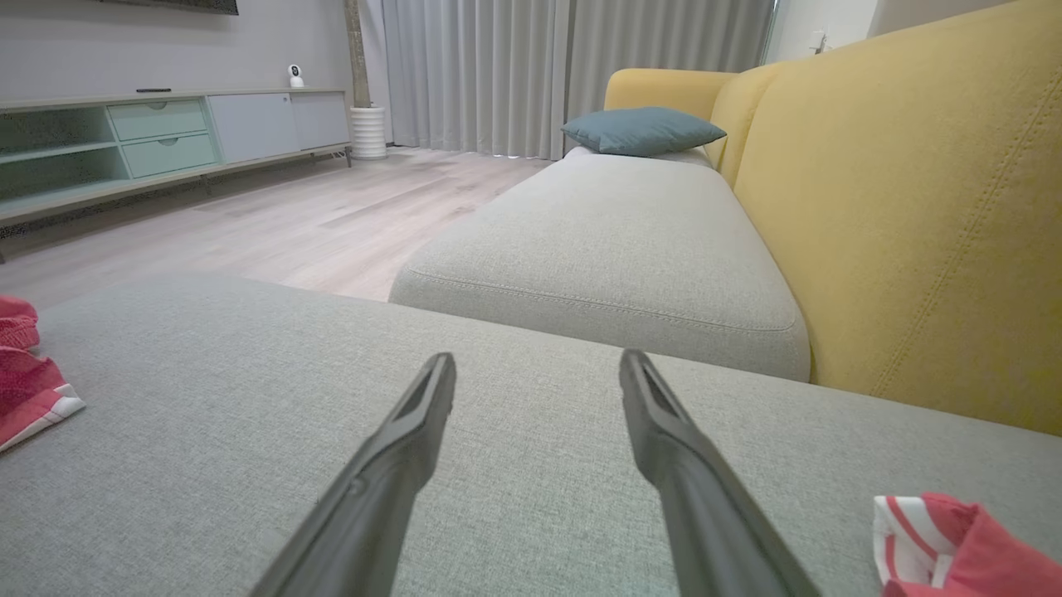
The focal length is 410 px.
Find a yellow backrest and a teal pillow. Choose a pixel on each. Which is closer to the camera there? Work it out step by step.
Yellow backrest: pixel (898, 187), depth ≈ 39.4 cm
Teal pillow: pixel (650, 131), depth ≈ 141.7 cm
Compare the depths: 39.4 < 141.7
Closer to the camera: yellow backrest
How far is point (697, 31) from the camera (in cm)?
280.8
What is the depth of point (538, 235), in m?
0.60
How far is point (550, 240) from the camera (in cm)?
58.7
